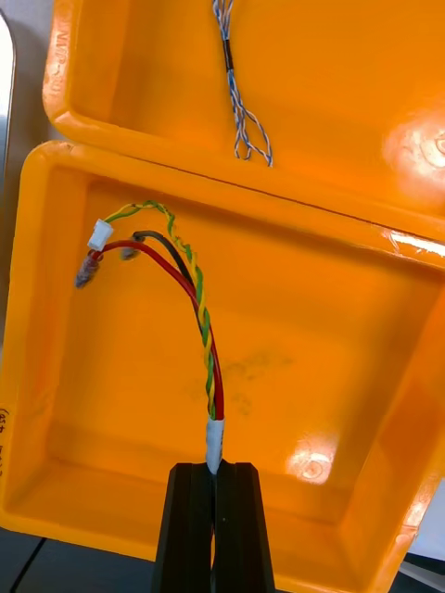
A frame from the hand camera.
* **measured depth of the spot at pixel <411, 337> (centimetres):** 31.6
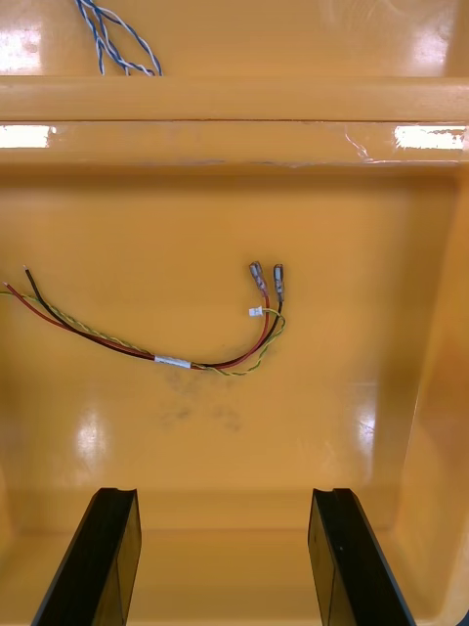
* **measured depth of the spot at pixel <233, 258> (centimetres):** 23.1
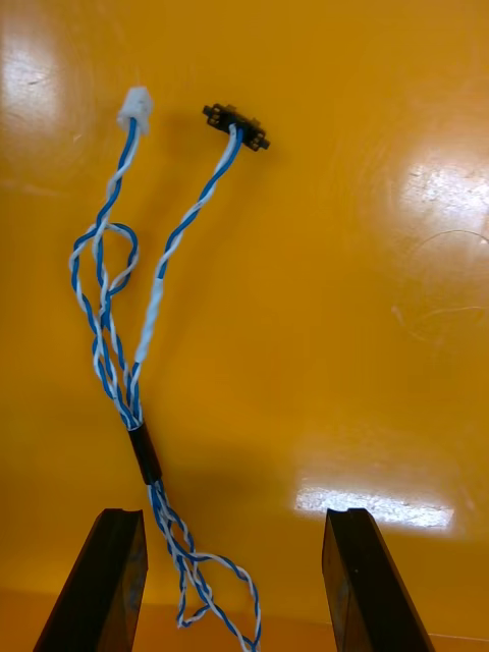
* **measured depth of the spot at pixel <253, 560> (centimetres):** 13.9
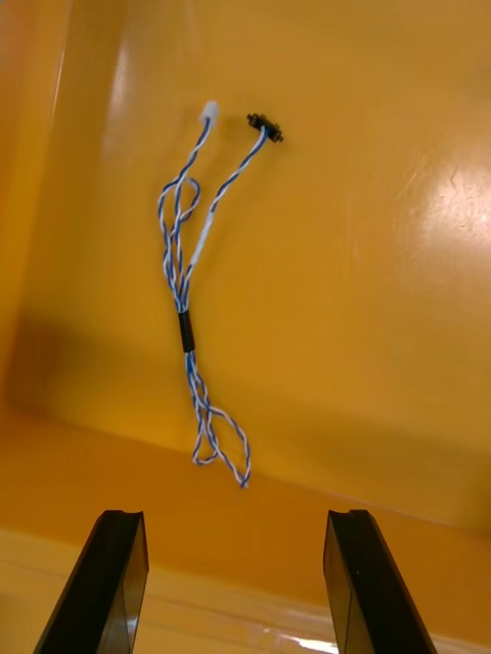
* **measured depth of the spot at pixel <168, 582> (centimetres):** 15.3
